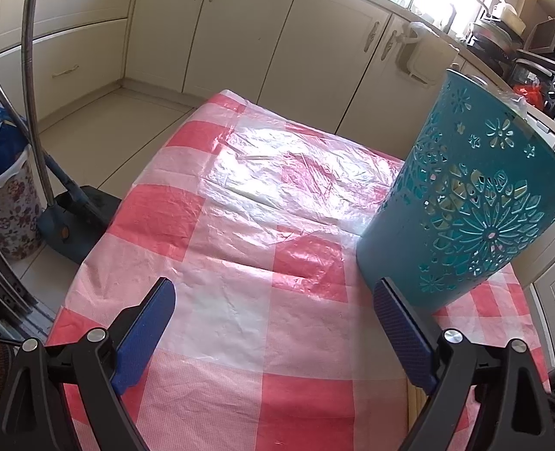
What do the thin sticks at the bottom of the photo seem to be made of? Light-coloured wood
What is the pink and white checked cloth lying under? It is under a container with cut-out patterns in its side.
Looking at this photo, what's the depth of the teal perforated basket at (x=469, y=208)? ~11.5 centimetres
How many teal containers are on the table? There is one teal container on the table.
In this picture, how far from the camera is point (x=365, y=379)? ~13.9 centimetres
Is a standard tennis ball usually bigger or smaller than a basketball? A tennis ball is smaller than a basketball.
